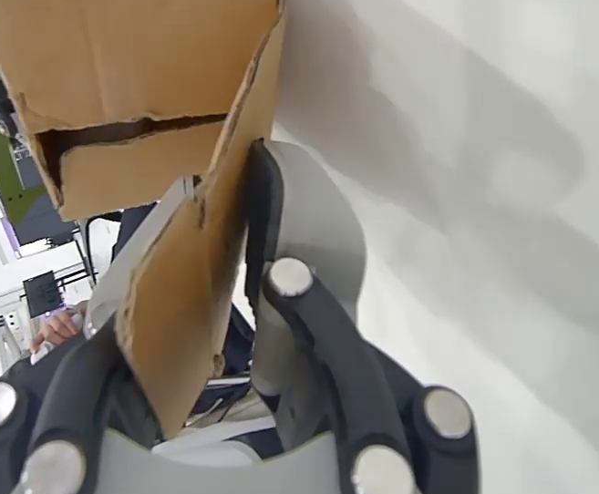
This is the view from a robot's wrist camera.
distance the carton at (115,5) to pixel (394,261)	116 mm
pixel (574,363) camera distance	111 mm
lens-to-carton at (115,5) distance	100 mm
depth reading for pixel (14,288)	5552 mm
